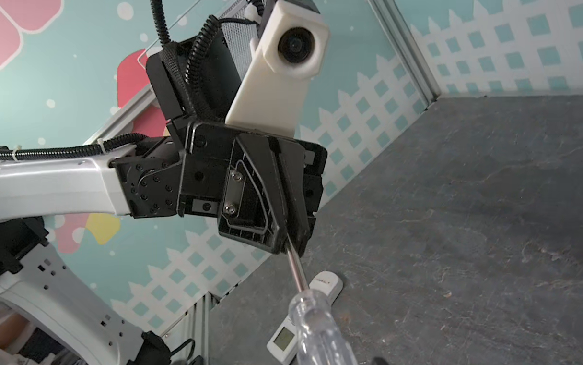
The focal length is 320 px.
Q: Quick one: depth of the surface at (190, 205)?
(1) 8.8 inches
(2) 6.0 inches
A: (1) 8.8 inches
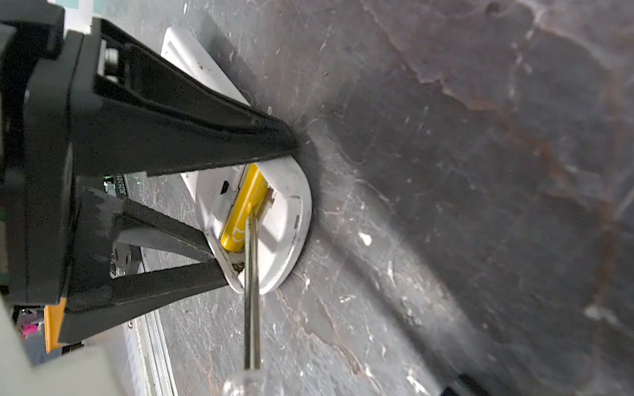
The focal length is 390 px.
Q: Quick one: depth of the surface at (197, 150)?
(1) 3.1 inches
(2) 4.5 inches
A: (2) 4.5 inches
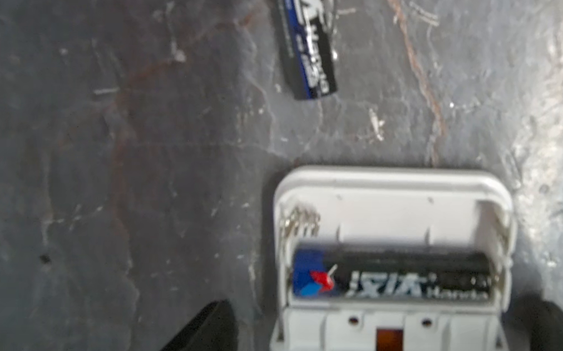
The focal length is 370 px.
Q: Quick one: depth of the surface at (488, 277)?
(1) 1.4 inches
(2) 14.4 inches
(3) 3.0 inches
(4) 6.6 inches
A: (3) 3.0 inches
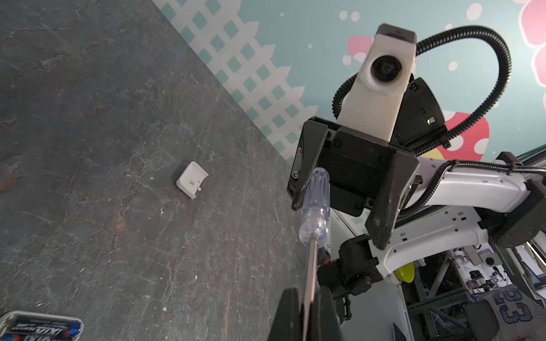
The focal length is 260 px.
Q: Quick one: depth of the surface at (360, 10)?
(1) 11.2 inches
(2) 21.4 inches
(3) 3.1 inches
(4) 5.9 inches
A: (2) 21.4 inches
